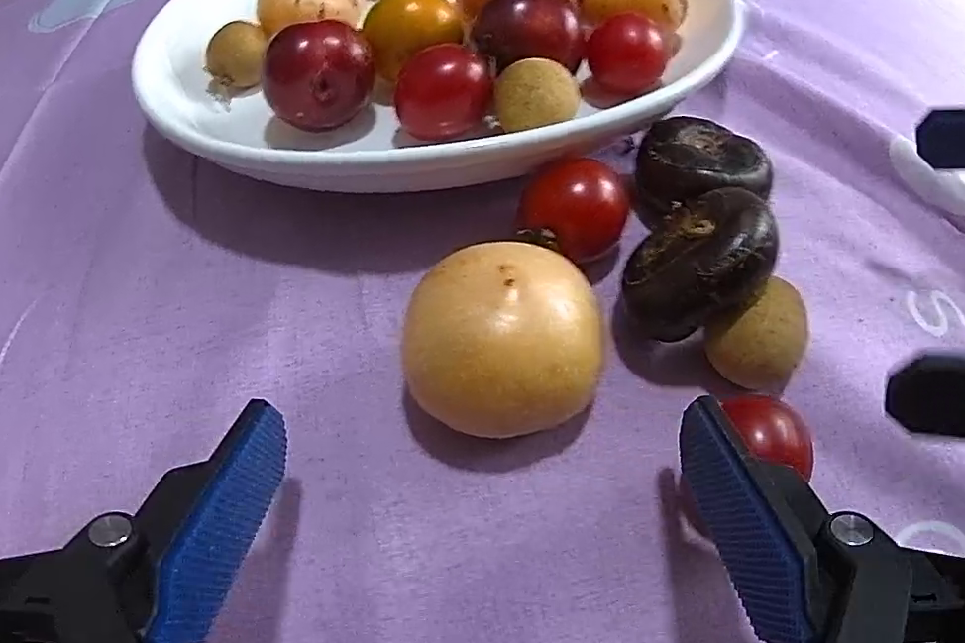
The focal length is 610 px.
Suppose the purple cloth at <86, 322> and a cup placed at the exact middle of the image trade positions. Which way does the purple cloth at <86, 322> travel, right or left?
=> right
If this photo were flipped left to right, which half would the part of the white plate at <185, 86> appear in, left or right?
=> right
